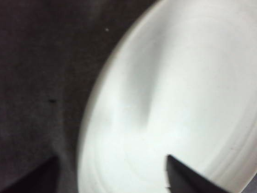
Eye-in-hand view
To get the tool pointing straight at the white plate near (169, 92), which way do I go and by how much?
3.6 cm right, 3.4 cm up
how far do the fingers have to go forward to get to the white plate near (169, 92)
3.0 cm
